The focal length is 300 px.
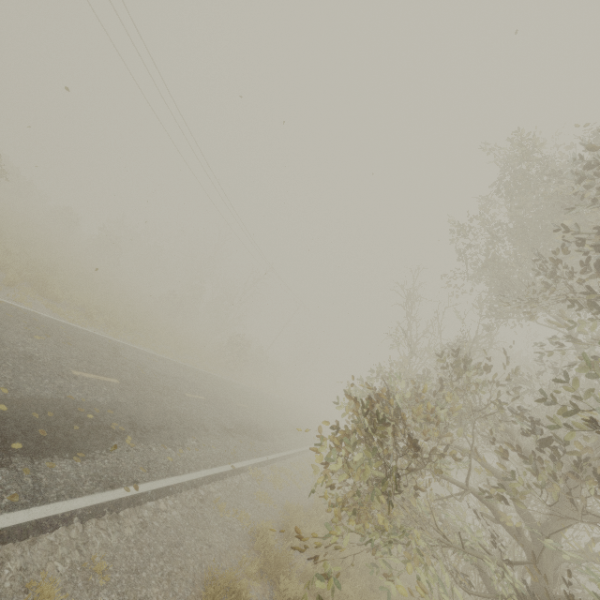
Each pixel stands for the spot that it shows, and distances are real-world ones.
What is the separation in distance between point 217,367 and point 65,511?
20106mm

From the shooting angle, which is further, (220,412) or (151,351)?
(151,351)

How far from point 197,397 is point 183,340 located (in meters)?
11.2

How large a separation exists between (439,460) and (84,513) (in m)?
6.41

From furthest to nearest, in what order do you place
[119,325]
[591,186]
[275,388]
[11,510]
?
[275,388] → [119,325] → [591,186] → [11,510]

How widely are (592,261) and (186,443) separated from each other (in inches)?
564

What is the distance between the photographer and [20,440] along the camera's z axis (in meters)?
4.72

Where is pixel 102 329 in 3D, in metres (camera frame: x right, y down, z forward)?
(-8.58, 1.28, 13.04)

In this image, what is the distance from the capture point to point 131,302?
21.0 meters

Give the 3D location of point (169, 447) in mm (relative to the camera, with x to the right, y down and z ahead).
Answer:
(-3333, 3763, 7645)

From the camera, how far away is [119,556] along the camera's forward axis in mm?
4426

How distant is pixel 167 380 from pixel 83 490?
7.44 meters

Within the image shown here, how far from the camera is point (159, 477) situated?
6.40 meters

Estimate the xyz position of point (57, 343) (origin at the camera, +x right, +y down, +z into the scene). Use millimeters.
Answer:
(-6753, 1215, 8359)

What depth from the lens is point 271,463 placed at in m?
12.5

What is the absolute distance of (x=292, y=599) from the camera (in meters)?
5.88

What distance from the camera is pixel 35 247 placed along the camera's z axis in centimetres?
1762

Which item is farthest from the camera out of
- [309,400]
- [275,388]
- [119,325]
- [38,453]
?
[309,400]

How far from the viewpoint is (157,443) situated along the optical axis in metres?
7.42

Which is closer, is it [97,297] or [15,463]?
[15,463]
